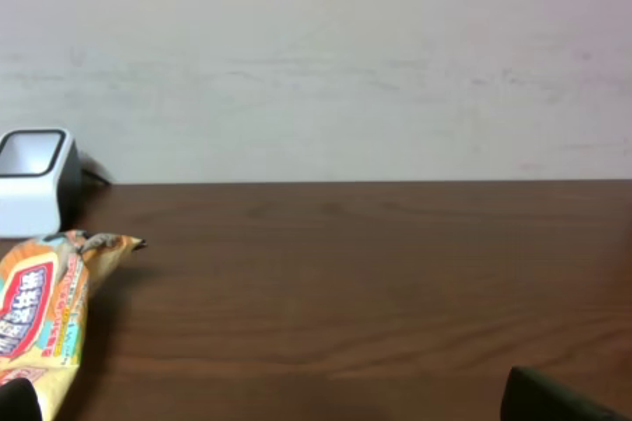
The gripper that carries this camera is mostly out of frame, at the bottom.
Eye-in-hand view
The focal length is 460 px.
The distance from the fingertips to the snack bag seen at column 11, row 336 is 27cm.
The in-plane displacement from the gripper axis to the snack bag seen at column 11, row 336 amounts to 17cm to the left and 11cm down.
